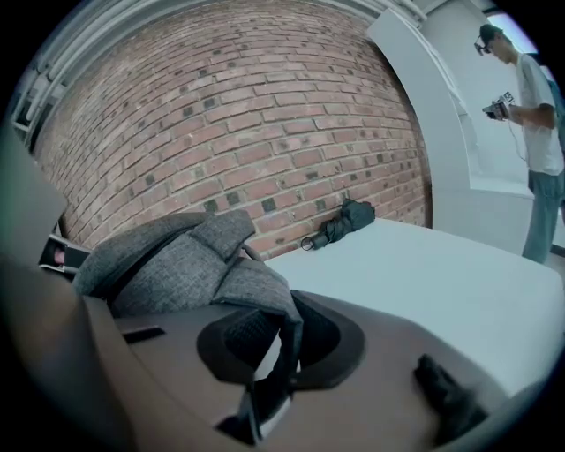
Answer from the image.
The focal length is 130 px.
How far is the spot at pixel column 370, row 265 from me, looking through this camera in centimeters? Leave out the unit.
27.0
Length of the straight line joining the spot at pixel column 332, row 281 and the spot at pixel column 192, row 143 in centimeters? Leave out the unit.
56.6
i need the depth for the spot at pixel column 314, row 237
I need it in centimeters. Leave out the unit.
39.9
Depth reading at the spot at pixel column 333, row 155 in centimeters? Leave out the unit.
44.7
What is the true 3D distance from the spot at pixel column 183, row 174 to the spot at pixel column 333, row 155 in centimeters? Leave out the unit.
52.4
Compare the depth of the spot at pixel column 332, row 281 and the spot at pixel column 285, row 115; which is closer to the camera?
spot at pixel column 332, row 281
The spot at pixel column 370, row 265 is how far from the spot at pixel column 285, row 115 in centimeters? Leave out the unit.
52.5
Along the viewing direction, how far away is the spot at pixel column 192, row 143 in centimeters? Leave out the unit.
33.9
